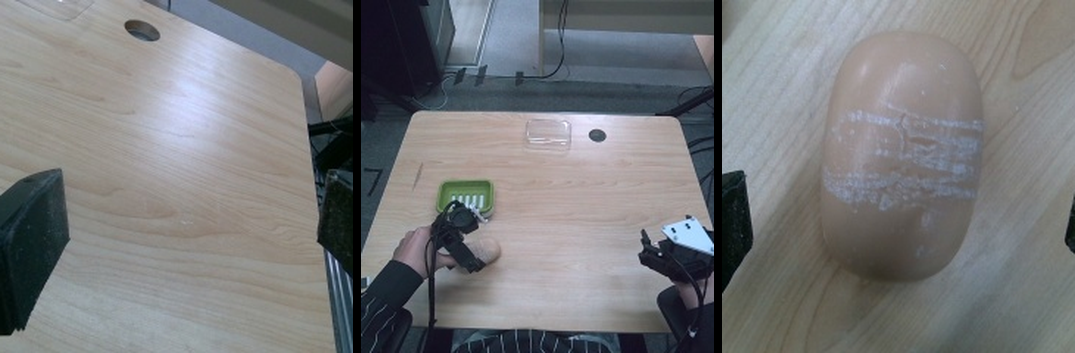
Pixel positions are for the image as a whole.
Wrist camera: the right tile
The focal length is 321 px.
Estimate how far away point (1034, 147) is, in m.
0.138
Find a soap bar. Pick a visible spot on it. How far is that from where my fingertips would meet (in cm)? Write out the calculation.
Where the fingertips would meet: at (903, 182), depth ≈ 11.2 cm
Soap bar: at (902, 150), depth ≈ 10.6 cm
Forward = object depth − fingertip depth = 10.6 − 11.2 = -0.6 cm
Right of the fingertips ≈ -0.1 cm
Down from the fingertips ≈ -1.1 cm
Total distance = √(forward² + right² + down²) = √((-0.6)² + (-0.1)² + (-1.1)²) = 1.3 cm
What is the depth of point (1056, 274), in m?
0.145
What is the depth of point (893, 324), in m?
0.141
